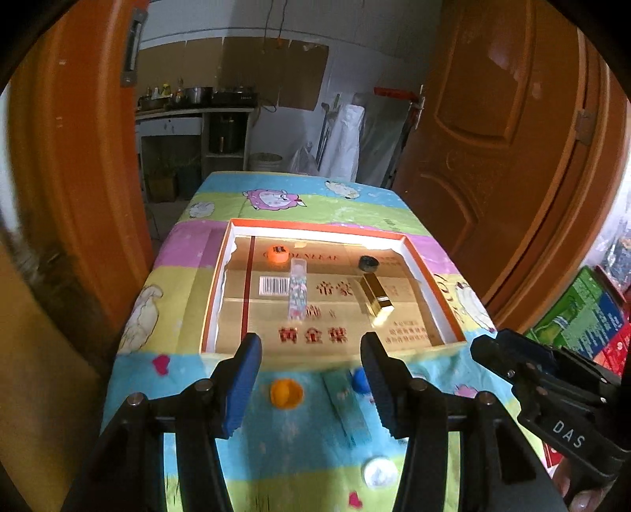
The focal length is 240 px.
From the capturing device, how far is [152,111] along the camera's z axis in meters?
1.119

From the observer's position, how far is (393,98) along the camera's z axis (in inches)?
54.59

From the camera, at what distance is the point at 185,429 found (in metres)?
0.053

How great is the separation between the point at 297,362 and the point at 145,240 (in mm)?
261

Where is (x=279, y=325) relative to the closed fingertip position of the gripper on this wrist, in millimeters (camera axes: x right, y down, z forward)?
(-37, 22, 133)

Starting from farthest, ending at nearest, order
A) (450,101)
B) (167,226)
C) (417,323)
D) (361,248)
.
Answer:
(167,226) > (450,101) > (361,248) > (417,323)

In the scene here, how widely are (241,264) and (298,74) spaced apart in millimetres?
2071

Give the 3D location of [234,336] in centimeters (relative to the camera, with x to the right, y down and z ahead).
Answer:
(-8.3, 6.5, 24.4)

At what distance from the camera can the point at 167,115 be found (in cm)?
116.5

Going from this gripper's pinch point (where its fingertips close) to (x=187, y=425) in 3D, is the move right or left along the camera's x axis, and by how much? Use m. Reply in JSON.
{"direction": "left", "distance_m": 0.037}

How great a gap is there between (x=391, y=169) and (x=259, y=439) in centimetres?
138.1

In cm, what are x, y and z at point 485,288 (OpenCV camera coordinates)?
(52.6, 4.0, 60.3)

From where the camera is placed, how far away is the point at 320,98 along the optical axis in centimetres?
171.3

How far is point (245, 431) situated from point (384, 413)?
6.09 inches

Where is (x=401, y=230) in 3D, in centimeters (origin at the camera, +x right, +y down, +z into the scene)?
(19.5, -9.8, 50.2)

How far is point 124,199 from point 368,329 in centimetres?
32.7

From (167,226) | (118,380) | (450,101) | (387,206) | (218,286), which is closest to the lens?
(118,380)

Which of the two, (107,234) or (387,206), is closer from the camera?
(107,234)

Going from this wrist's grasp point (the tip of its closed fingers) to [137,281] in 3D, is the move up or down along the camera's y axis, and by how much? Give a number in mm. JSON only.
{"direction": "up", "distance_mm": 26}

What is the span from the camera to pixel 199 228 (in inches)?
14.66

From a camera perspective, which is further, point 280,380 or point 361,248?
point 361,248

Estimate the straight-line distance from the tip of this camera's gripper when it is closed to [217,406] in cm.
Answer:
7.0

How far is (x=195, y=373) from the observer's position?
20.3 cm

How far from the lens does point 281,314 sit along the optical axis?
10.82 inches

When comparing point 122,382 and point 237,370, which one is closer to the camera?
point 237,370

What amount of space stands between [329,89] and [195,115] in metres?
1.157

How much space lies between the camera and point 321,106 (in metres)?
1.765
